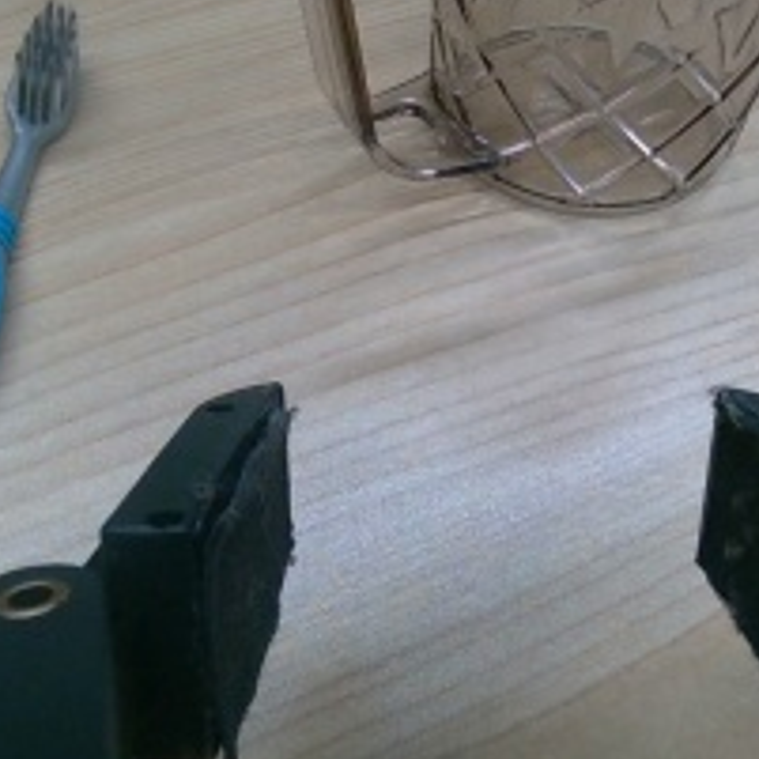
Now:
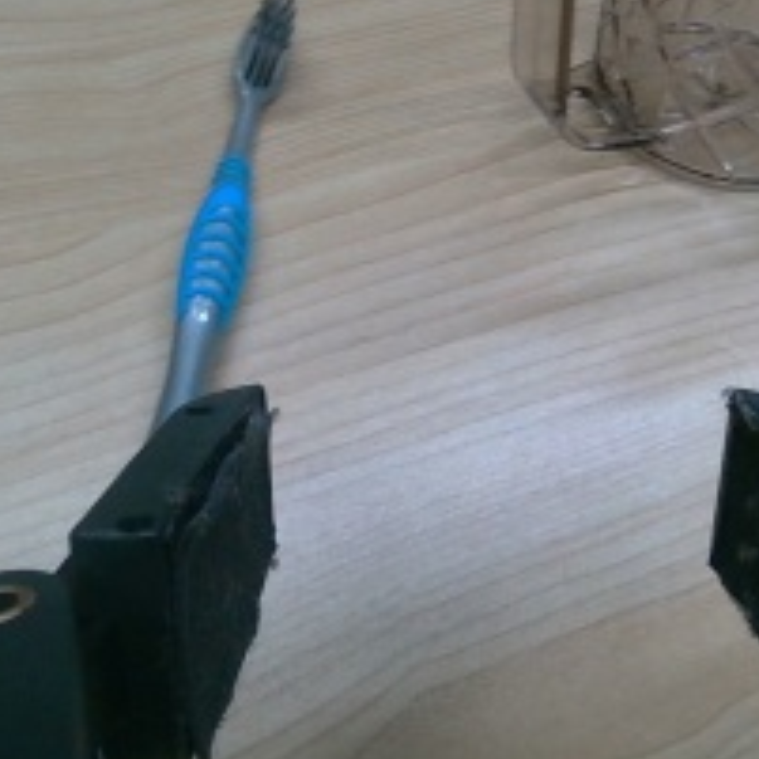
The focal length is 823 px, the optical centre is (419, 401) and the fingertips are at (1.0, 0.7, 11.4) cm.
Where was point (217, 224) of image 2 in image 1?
out of view
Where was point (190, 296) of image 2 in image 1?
out of view
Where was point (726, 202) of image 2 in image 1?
[585, 230]
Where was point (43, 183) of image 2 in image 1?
out of view
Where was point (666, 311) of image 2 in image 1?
[506, 368]
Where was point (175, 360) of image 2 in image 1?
out of view
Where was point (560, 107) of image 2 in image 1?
[366, 133]
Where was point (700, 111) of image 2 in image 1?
[542, 127]
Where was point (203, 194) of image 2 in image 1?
out of view
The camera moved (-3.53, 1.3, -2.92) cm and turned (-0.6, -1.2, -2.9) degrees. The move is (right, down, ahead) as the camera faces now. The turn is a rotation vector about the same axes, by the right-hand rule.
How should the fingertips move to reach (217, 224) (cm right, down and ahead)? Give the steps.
Same point in image 1: out of view, so can't triangulate
Depth ~ 17.3 cm
Right of the camera = (x - centre x) * depth / focal length = (217 - 419) * 17.3 / 823 = -4.2 cm
Down from the camera = (y - centre y) * depth / focal length = (224 - 401) * 17.3 / 823 = -3.7 cm
Offset = (right, down, depth) - fingertips = (-4.2, -3.7, 17.3) - (1.0, 0.7, 11.4) = (-5.2, -4.4, 5.9) cm
Is that point where the fingertips would close? no
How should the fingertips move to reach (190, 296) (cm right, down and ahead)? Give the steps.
Same point in image 1: out of view, so can't triangulate
Depth ~ 16.3 cm
Right of the camera = (x - centre x) * depth / focal length = (190 - 419) * 16.3 / 823 = -4.5 cm
Down from the camera = (y - centre y) * depth / focal length = (296 - 401) * 16.3 / 823 = -2.1 cm
Offset = (right, down, depth) - fingertips = (-4.5, -2.1, 16.3) - (1.0, 0.7, 11.4) = (-5.5, -2.8, 4.9) cm
Is that point where the fingertips would close? no
